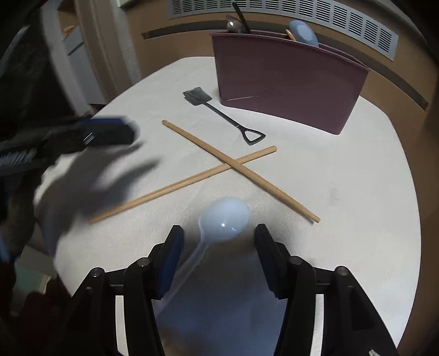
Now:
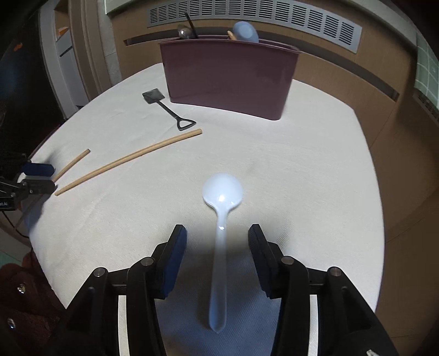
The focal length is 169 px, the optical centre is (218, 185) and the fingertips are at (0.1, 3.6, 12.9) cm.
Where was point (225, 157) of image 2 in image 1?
[307, 182]
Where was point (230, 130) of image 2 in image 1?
[302, 147]
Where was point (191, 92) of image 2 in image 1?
[247, 96]
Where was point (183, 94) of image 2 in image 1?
[238, 97]
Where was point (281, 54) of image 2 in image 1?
[352, 69]
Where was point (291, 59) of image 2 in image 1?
[361, 75]
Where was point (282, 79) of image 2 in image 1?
[349, 94]
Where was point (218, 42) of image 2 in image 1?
[280, 42]
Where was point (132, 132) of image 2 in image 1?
[186, 143]
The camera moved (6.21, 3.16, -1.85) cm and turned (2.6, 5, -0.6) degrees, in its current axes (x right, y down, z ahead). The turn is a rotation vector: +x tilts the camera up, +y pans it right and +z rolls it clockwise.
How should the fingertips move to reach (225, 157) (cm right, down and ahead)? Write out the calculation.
In image 1: (307, 182)
Lens distortion: too large to triangulate
Depth: about 16.4 cm
Right of the camera = (x - centre x) * depth / focal length = (225 - 218) * 16.4 / 169 = 0.7 cm
Down from the camera = (y - centre y) * depth / focal length = (157 - 185) * 16.4 / 169 = -2.7 cm
From the fingertips = (right, down, depth) - fingertips = (0.7, -2.7, 16.4) - (0.1, 3.6, 12.9) = (0.6, -6.3, 3.5) cm
Between the fingers? no
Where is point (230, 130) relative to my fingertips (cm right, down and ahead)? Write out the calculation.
In image 1: (302, 147)
Lens distortion: too large to triangulate
Depth: about 19.0 cm
Right of the camera: about 1.4 cm
Down from the camera: about -6.4 cm
From the fingertips = (right, down, depth) - fingertips = (1.4, -6.4, 19.0) - (0.1, 3.6, 12.9) = (1.3, -10.0, 6.1) cm
Between the fingers? no
